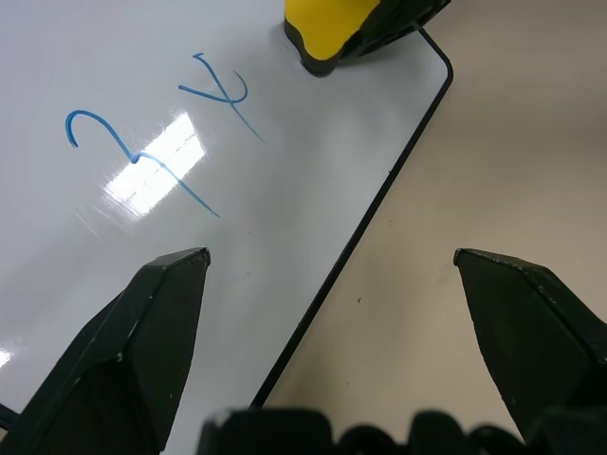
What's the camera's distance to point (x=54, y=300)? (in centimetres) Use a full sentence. Point (x=54, y=300) sits 13.3 cm from the camera.
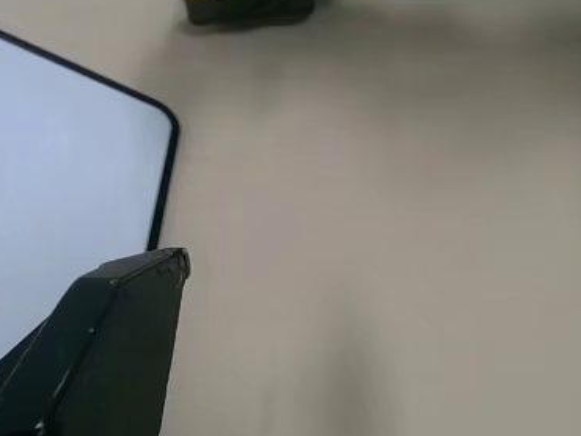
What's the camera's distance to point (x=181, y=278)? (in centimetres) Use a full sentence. Point (x=181, y=278) sits 10.5 cm from the camera.
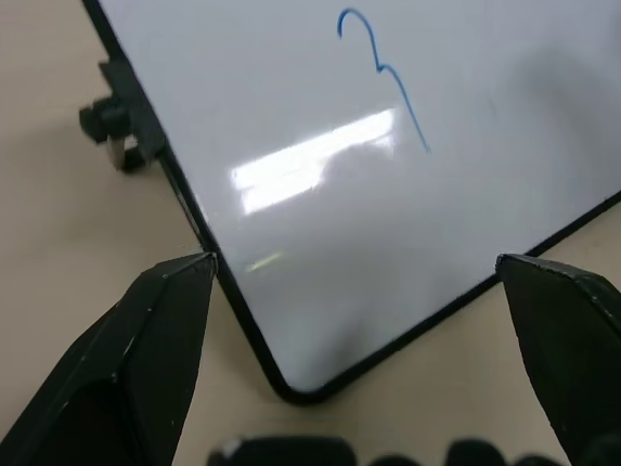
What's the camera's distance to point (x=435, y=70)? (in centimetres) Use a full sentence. Point (x=435, y=70) sits 18.1 cm from the camera.
